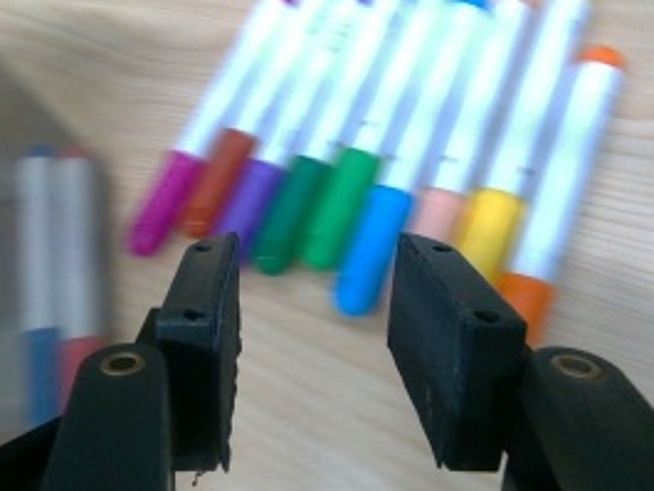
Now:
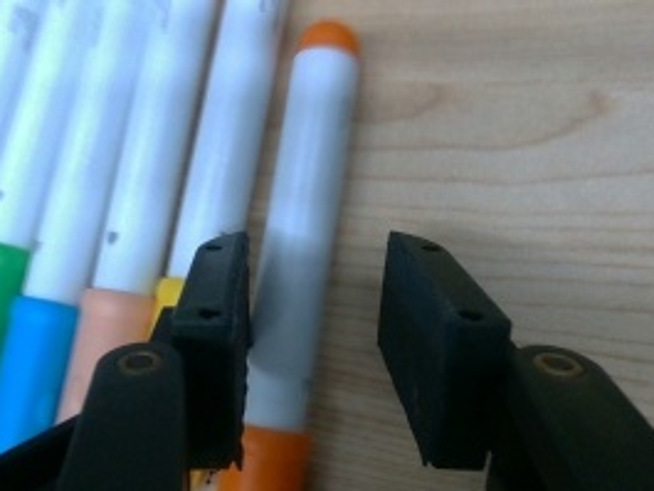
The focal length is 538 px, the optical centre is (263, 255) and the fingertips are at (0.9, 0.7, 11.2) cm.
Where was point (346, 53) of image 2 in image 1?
[618, 70]
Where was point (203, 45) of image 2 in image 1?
[517, 51]
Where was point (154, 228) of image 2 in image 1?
[474, 156]
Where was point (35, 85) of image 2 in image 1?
[399, 61]
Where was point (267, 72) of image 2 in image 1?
[561, 74]
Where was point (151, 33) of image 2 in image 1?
[482, 39]
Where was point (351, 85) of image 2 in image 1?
[618, 91]
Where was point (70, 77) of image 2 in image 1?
[424, 60]
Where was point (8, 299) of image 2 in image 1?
[367, 186]
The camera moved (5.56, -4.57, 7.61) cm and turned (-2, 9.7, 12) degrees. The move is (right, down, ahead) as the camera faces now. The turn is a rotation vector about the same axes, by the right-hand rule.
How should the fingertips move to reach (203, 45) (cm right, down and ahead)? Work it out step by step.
Same point in image 1: (517, 51)
Lens distortion: small
Without the rotation = (517, 51) rotated by (2, -9.7, -12) degrees = (370, 4)
Parallax in x = 370 − 203 = 167 px
Pixels from centre = 370 − 263 = 107 px
Depth = (focal length × move right − pixels from centre × move ahead) / parallax = (538 × 5.56 − 107 × 7.61) / 167 = (2991.28 − 814.27) / 167 = 2177.01 / 167 = 13.0 cm
Right of the camera = (x − centre x) × depth / focal length = (203 − 263) × 13.0 / 538 = -1.4 cm
Down from the camera = (y − centre y) × depth / focal length = (45 − 255) × 13.0 / 538 = -5.1 cm
From the fingertips = (right, down, depth) − fingertips = (-1.4, -5.1, 13.0) − (0.9, 0.7, 11.2) = (-2.3, -5.8, 1.8) cm
Between the fingers? no
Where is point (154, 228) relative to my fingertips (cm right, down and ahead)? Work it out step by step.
Same point in image 1: (474, 156)
Lens distortion: small
Without the rotation = (474, 156) rotated by (2, -9.7, -12) degrees = (351, 111)
Parallax in x = 351 − 154 = 197 px
Pixels from centre = 351 − 263 = 88 px
Depth = (focal length × move right − pixels from centre × move ahead) / parallax = (538 × 5.56 − 88 × 7.61) / 197 = (2991.28 − 669.68) / 197 = 2321.6 / 197 = 11.8 cm
Right of the camera = (x − centre x) × depth / focal length = (154 − 263) × 11.8 / 538 = -2.4 cm
Down from the camera = (y − centre y) × depth / focal length = (228 − 255) × 11.8 / 538 = -0.6 cm
From the fingertips = (right, down, depth) − fingertips = (-2.4, -0.6, 11.8) − (0.9, 0.7, 11.2) = (-3.3, -1.3, 0.6) cm
Between the fingers? maybe
